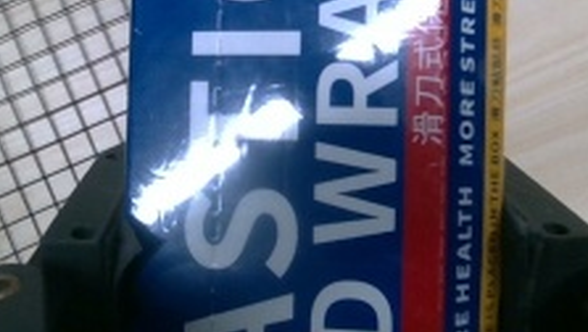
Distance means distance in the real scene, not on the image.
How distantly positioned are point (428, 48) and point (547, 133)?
214 mm

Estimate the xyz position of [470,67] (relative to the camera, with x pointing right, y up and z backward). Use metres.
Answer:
(0.023, 0.013, -0.078)

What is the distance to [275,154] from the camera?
7.7cm

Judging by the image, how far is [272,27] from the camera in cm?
7.6

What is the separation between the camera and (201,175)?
0.255 ft

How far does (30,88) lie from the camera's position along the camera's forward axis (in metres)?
0.245

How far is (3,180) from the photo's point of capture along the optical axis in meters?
0.246

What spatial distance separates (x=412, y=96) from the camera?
77 mm

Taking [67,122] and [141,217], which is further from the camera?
[67,122]

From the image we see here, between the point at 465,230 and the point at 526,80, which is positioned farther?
the point at 526,80

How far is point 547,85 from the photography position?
10.50 inches

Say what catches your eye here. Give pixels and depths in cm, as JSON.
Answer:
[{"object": "box", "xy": [301, 93], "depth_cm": 7.6}]

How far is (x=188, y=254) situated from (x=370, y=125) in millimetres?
30

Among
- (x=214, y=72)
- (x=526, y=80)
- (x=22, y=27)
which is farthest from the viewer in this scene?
(x=526, y=80)

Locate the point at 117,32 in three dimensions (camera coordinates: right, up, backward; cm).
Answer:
(-7.9, 6.0, -24.8)

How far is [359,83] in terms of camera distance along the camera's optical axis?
0.076 meters

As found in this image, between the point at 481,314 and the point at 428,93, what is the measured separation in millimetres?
30
